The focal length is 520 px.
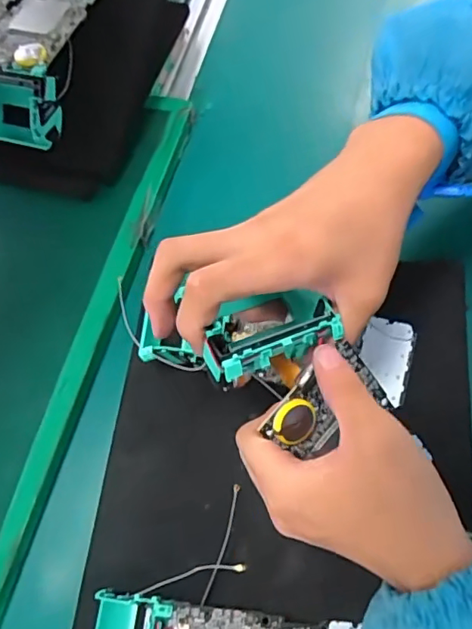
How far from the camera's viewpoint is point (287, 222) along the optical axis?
10.18 inches

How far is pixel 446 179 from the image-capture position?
11.98 inches

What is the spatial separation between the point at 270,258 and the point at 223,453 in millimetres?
171

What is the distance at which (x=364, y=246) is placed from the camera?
253 mm

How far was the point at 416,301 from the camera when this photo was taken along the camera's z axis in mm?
392

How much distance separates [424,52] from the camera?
28.4 centimetres

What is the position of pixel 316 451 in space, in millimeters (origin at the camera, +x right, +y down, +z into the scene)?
(46, 76, 275)

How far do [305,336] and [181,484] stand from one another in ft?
0.521

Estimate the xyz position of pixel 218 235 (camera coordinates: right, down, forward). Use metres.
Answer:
(-0.006, -0.037, 0.264)

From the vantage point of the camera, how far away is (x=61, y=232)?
487 millimetres

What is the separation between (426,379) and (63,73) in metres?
0.382

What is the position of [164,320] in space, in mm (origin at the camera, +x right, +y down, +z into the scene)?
(-35, 5, 279)

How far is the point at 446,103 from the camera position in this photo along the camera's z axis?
26.8 cm

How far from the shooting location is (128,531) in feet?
1.122

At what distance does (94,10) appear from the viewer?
0.495 meters

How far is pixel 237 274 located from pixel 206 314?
23mm

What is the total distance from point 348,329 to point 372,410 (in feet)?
0.166
